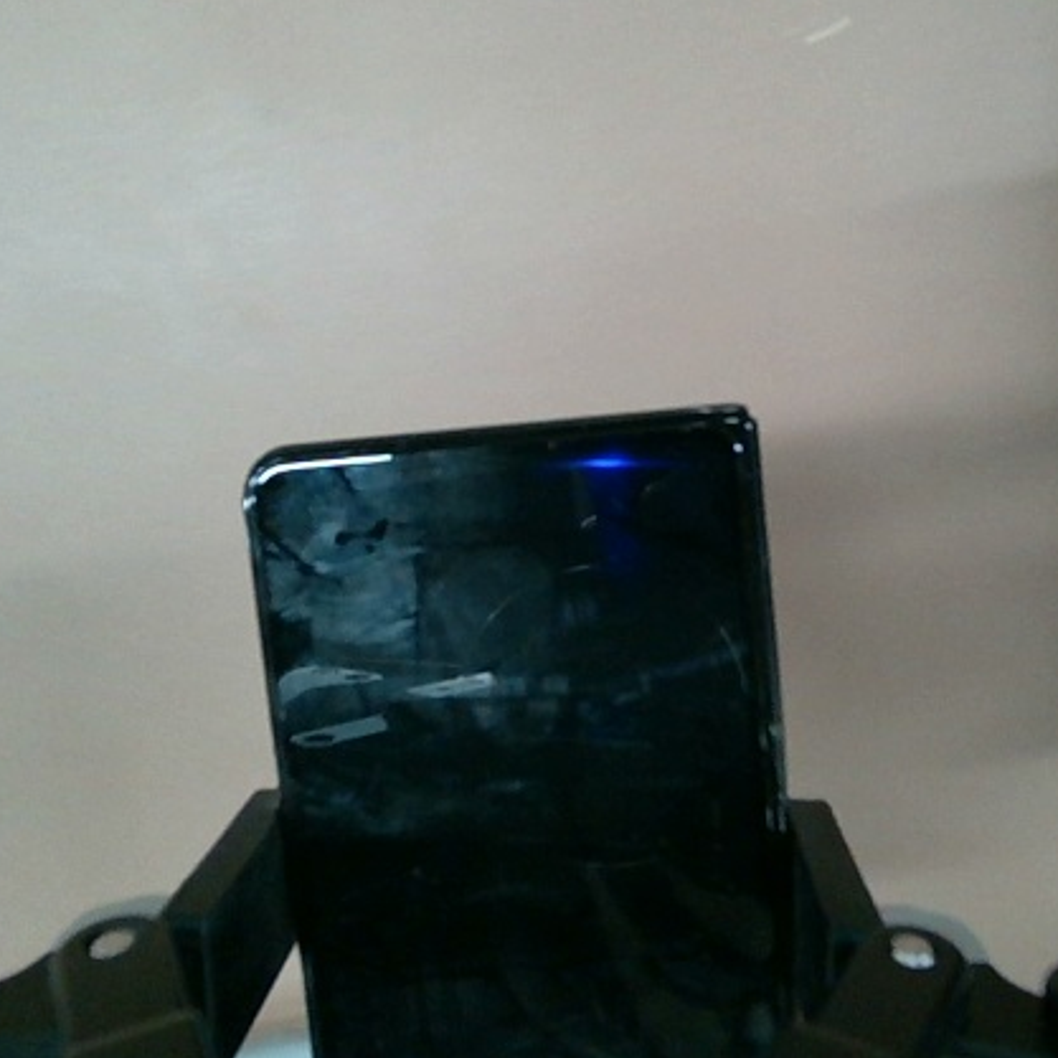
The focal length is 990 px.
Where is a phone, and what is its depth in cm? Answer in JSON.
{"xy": [516, 620], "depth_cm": 14.1}
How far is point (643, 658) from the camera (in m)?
0.142
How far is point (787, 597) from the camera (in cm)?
36.4
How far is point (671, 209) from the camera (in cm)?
33.8
